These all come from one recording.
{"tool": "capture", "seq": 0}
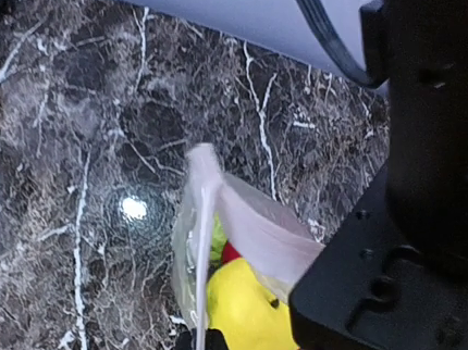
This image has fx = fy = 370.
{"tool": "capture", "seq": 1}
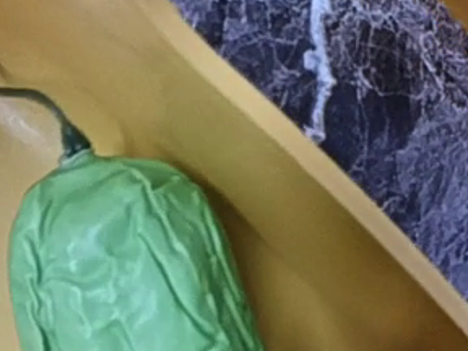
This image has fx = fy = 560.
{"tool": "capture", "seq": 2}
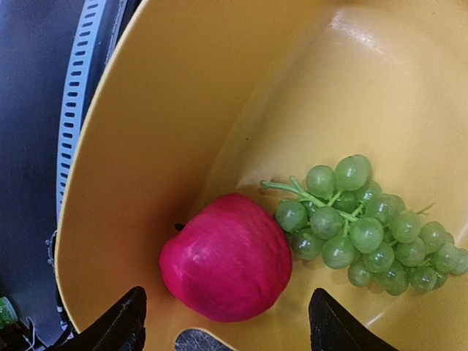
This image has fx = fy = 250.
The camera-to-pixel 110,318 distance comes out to 6.7 cm.
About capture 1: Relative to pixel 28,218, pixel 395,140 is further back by 4.7 cm.
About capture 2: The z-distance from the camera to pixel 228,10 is 8.5 cm.
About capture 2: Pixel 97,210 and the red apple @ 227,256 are 6.1 cm apart.
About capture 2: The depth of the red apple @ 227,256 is 11.2 cm.
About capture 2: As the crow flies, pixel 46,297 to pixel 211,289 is 36.2 cm.
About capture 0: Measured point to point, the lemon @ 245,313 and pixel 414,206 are 16.4 cm apart.
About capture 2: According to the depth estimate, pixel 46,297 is 29.4 cm from the camera.
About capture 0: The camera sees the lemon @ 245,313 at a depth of 21.2 cm.
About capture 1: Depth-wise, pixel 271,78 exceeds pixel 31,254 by 4.3 cm.
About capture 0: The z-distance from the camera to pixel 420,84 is 5.4 cm.
